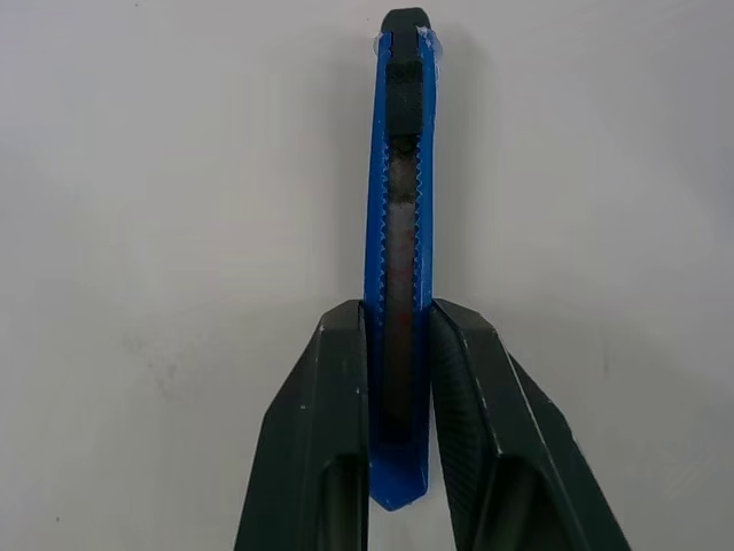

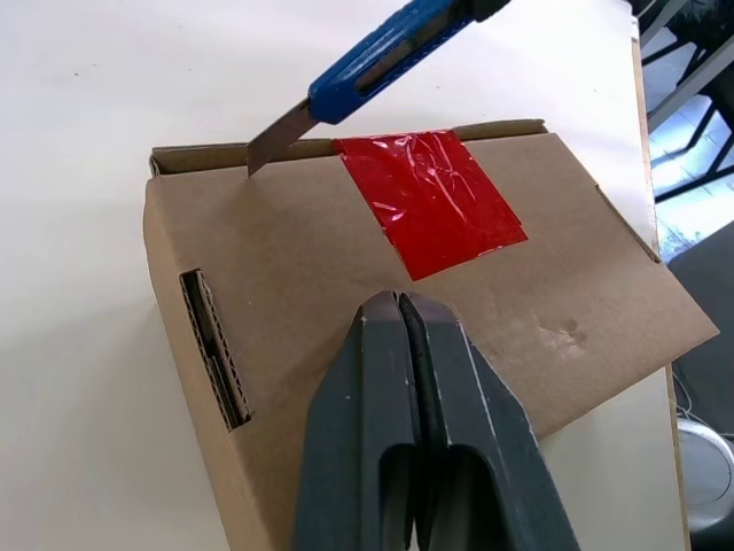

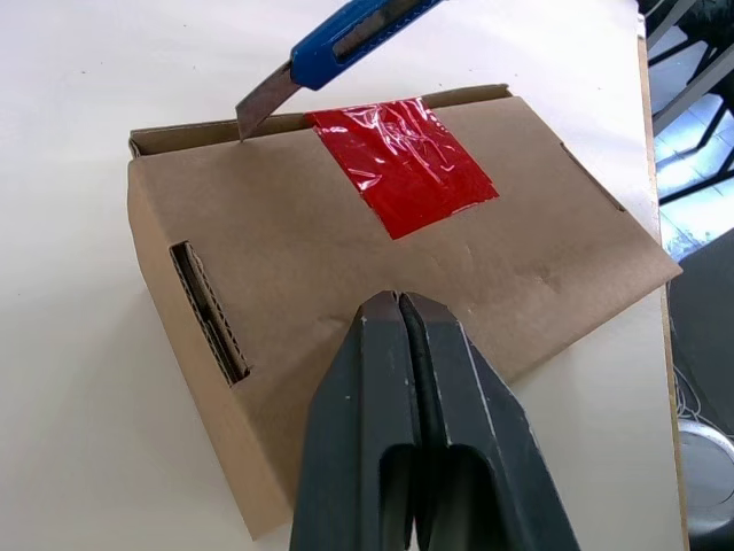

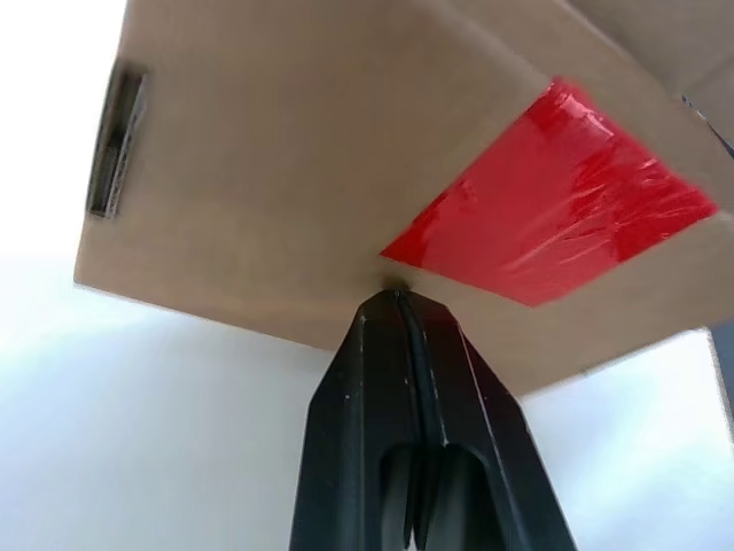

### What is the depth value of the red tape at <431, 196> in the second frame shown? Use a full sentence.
The distance between the lens and the red tape at <431, 196> in the second frame shown is 13.2cm.

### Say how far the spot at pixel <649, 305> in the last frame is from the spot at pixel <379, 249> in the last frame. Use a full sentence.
A straight line from the spot at pixel <649, 305> in the last frame to the spot at pixel <379, 249> in the last frame would be 6.5cm long.

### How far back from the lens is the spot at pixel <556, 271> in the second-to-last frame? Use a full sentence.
From the lens, the spot at pixel <556, 271> in the second-to-last frame is about 12.8cm away.

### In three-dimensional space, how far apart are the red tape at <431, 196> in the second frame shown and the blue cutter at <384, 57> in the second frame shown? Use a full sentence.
In the real scene, the red tape at <431, 196> in the second frame shown and the blue cutter at <384, 57> in the second frame shown are separated by 4.7cm, point to point.

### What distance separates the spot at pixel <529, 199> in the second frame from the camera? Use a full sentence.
In camera coordinates, the spot at pixel <529, 199> in the second frame has a depth of 14.4cm.

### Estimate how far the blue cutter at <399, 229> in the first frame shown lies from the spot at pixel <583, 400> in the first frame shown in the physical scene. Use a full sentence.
distance from the spot at pixel <583, 400> in the first frame shown to the blue cutter at <399, 229> in the first frame shown is roughly 5.2cm

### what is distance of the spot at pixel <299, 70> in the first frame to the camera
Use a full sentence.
The spot at pixel <299, 70> in the first frame sits 12.5cm from the camera.

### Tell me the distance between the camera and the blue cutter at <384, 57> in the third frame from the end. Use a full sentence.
The blue cutter at <384, 57> in the third frame from the end lies at roughly 9.4cm from the camera.

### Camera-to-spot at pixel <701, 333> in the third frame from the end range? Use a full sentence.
The scene depth at the spot at pixel <701, 333> in the third frame from the end is 13.2cm.

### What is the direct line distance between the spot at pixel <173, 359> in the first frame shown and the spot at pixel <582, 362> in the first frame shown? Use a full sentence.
From the spot at pixel <173, 359> in the first frame shown to the spot at pixel <582, 362> in the first frame shown it is 9.2cm.

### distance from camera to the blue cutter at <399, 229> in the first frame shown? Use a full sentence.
Along the camera's viewing axis, the blue cutter at <399, 229> in the first frame shown is 9.6cm out.

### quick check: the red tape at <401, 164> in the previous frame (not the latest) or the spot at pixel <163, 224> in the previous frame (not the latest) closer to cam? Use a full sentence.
Measured from the camera, the closer of the red tape at <401, 164> in the previous frame (not the latest) and the spot at pixel <163, 224> in the previous frame (not the latest) is the spot at pixel <163, 224> in the previous frame (not the latest).

